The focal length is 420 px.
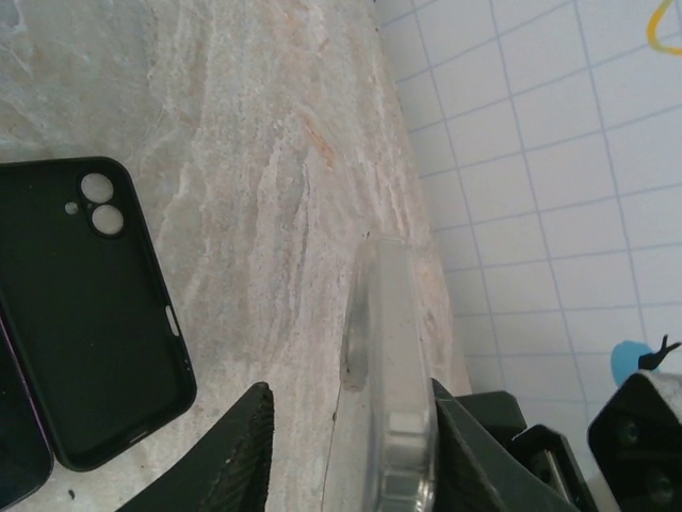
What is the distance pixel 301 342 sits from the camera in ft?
1.086

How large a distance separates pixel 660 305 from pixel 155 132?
0.554 meters

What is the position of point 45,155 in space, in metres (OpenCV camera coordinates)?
(-0.150, -0.052, 0.210)

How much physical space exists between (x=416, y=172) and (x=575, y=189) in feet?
0.629

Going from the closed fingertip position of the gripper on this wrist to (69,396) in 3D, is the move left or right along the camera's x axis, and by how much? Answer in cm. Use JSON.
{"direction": "left", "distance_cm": 13.2}

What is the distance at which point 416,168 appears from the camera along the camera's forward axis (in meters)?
0.528

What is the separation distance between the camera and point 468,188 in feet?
1.873

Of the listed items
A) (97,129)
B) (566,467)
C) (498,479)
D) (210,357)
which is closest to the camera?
(498,479)

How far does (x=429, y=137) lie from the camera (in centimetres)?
58.1

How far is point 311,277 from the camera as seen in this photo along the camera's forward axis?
351 mm

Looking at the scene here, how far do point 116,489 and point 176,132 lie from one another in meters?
0.209

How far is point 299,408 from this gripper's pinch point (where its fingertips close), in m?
0.242

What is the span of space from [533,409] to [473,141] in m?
0.393

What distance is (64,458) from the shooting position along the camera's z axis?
0.193 meters

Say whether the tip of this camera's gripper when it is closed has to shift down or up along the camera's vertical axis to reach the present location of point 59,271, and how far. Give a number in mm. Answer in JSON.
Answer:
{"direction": "up", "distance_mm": 26}

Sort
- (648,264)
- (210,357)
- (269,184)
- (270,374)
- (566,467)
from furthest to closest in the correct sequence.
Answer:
(648,264) > (269,184) > (270,374) > (210,357) > (566,467)

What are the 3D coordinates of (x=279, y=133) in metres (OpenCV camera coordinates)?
(-0.050, -0.102, 0.345)

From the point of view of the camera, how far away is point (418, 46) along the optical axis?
55.6 cm

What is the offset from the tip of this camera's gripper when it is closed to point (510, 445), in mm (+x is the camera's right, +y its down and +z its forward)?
(78, 54, 97)

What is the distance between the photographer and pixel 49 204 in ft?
0.674

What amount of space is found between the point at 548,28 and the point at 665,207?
239 mm

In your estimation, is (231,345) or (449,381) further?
(449,381)

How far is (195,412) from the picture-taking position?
25.4cm

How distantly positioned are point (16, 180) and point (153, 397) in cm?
13.0

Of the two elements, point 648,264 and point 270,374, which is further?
point 648,264

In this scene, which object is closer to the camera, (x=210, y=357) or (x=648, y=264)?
(x=210, y=357)

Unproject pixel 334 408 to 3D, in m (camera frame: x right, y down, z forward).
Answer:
(-0.005, 0.126, 0.350)
